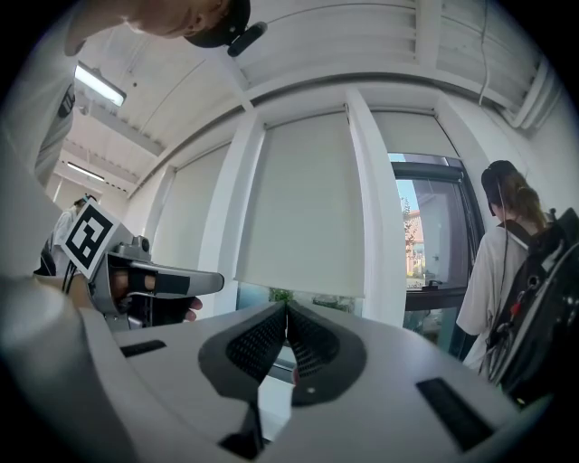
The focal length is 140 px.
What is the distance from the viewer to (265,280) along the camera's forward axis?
2.469 feet

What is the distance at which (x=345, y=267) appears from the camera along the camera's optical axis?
63.0cm

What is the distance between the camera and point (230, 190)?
32.05 inches

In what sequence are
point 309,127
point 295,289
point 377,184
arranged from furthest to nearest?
1. point 309,127
2. point 295,289
3. point 377,184

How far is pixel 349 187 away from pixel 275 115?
39.66 inches

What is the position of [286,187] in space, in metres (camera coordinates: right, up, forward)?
(-0.024, 0.296, 0.865)

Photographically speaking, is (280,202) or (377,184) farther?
(280,202)

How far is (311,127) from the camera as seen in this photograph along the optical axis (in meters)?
0.94

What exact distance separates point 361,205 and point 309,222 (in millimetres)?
294

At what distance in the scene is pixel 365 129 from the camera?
0.57 m

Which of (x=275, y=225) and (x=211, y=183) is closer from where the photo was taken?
(x=275, y=225)

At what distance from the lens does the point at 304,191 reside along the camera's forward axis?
81.2 centimetres

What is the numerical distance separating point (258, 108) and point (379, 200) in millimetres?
1321

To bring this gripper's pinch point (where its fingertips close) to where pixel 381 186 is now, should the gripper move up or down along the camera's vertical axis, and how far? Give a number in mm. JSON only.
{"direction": "up", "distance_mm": 242}

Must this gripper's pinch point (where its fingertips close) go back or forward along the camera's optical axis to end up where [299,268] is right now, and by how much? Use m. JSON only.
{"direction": "forward", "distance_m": 0.599}

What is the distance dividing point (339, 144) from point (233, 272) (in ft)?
3.63

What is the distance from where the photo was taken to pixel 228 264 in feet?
2.53

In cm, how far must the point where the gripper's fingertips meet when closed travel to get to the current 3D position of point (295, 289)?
62.8

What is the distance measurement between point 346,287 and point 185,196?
180.2 centimetres

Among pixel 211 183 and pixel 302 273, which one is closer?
pixel 302 273

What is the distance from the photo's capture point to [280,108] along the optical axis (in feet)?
3.18

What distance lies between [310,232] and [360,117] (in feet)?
2.47

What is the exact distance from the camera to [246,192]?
0.93 meters

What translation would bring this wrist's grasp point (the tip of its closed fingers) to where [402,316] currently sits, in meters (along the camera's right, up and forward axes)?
(0.388, -0.230, 0.237)

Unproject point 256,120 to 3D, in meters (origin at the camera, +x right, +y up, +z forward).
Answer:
(-0.300, 1.005, 1.003)

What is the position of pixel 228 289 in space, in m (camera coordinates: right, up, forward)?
(-0.373, -0.345, 0.752)

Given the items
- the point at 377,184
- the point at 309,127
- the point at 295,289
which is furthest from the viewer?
the point at 309,127
